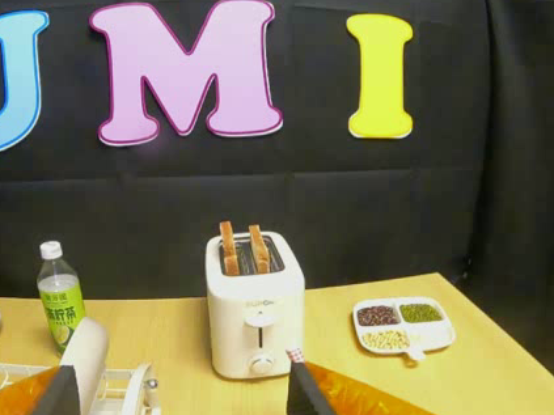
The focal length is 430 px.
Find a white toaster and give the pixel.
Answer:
(256, 322)

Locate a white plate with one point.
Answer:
(88, 354)

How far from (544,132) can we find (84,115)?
99.0 cm

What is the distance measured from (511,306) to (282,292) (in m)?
0.78

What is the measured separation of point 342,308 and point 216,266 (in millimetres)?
282

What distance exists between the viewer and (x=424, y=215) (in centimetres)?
96.7

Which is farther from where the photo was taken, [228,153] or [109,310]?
[228,153]

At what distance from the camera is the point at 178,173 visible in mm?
788

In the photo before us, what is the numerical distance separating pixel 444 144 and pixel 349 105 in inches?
10.57

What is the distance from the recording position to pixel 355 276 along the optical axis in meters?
0.96

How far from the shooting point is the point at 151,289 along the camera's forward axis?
32.87 inches

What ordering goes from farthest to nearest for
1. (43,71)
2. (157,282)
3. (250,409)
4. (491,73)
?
(491,73)
(157,282)
(43,71)
(250,409)

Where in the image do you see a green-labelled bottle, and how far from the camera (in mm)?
(58, 301), 520 mm

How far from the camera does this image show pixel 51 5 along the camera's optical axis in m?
0.63

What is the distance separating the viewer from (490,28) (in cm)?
90.2

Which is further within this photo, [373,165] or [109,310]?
[373,165]

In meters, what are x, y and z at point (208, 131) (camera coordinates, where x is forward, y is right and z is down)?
(0.782, -0.124, -0.163)

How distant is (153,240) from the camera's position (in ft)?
2.65

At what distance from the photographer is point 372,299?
76.2 centimetres

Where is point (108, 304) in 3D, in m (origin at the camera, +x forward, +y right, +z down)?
(0.737, -0.308, 0.211)
